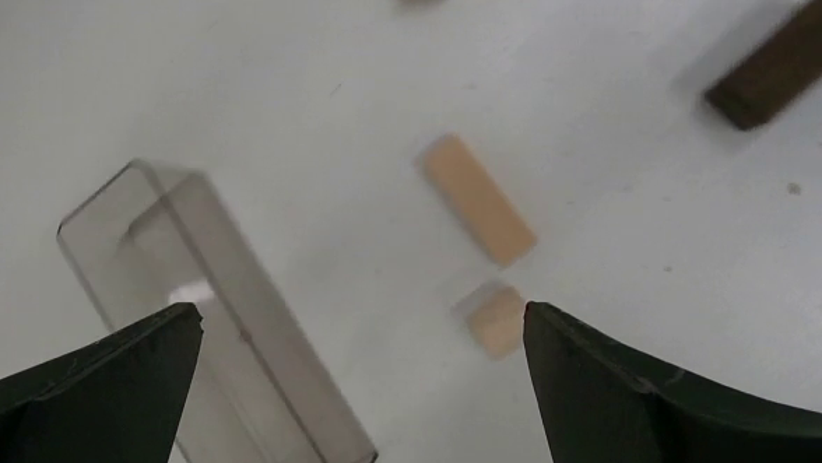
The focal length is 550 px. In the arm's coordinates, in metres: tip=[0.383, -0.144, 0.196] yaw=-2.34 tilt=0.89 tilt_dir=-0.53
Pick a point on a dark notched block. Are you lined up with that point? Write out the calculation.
Dark notched block: at (783, 67)
Spot straight below the gripper: (457, 271)
Error right in the picture ~ 0.156 m
Error up in the picture ~ 0.098 m
Picture right, in the arm's axes = (cos(yaw), sin(yaw)) = (cos(-2.34), sin(-2.34)) = (-0.696, -0.718)
Picture up, in the arm's axes = (-sin(yaw), cos(yaw)) = (0.718, -0.696)
Move = error right * picture right + error up * picture up = 0.156 * (-0.696, -0.718) + 0.098 * (0.718, -0.696) = (-0.038, -0.180) m
Target = tip + move = (0.383, -0.144) + (-0.038, -0.180) = (0.345, -0.324) m
Length of the move = sqrt((-0.038)**2 + (-0.180)**2) = 0.184 m
Lined up (within 0.02 m)? 0.184 >= 0.02, so no
